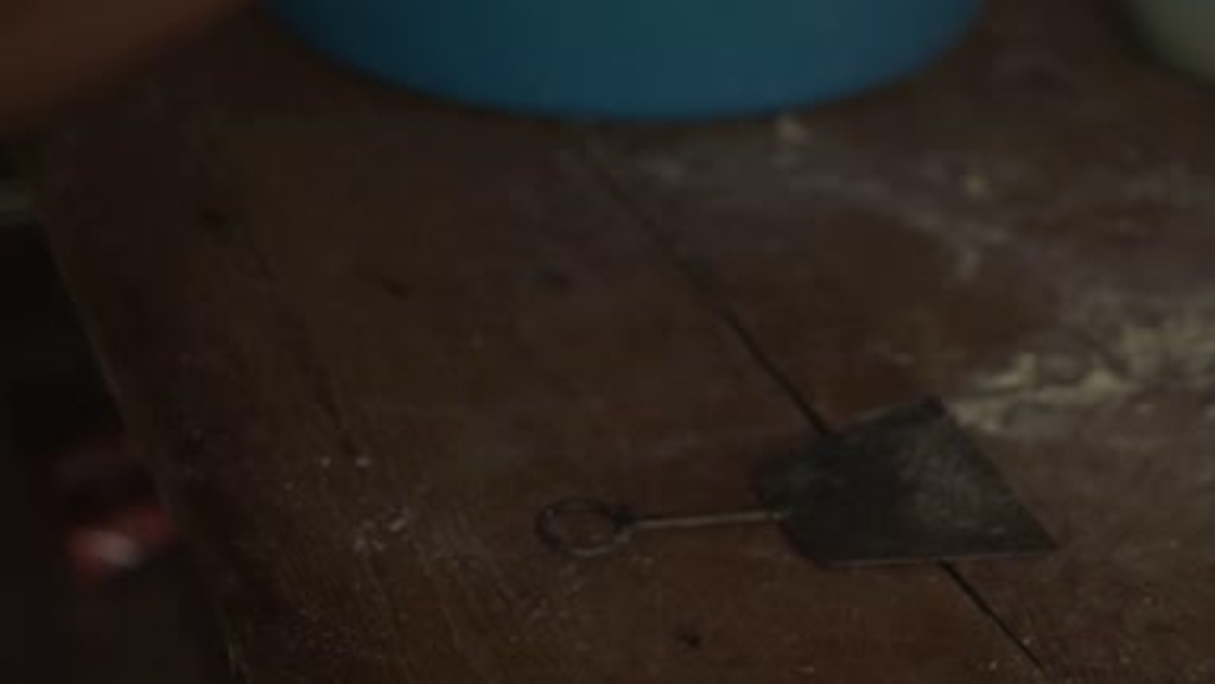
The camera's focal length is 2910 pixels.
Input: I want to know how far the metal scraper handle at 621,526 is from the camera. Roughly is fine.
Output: 56 in
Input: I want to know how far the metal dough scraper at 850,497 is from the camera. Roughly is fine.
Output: 56 in
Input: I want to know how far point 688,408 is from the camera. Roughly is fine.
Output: 59 in
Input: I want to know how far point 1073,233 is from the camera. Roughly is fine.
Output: 67 in
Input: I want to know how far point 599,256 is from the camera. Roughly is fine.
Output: 65 in
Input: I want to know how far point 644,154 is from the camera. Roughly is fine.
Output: 69 in
